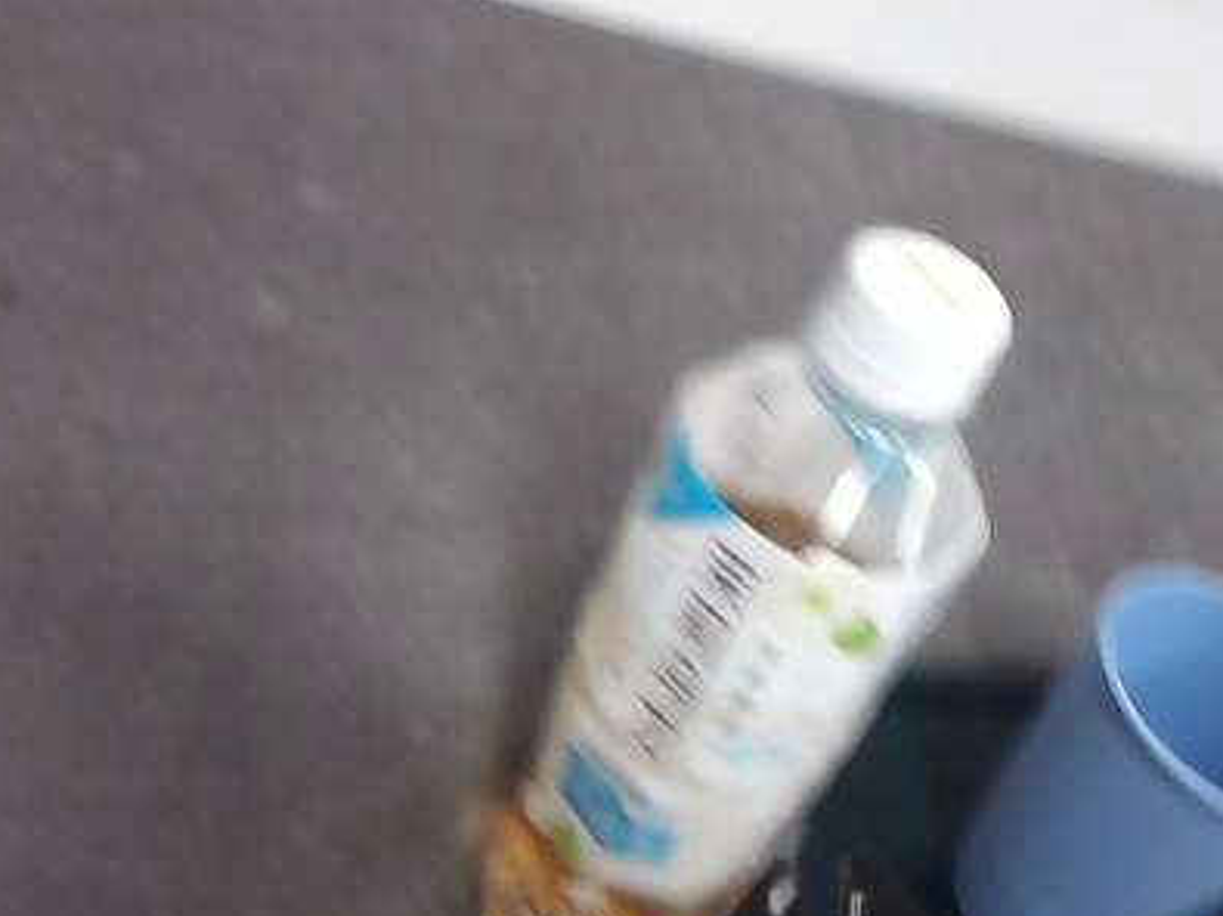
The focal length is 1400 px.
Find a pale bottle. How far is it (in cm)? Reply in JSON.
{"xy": [744, 632], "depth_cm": 26.4}
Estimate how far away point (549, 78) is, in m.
0.658
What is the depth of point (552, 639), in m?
0.435
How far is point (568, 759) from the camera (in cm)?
31.1
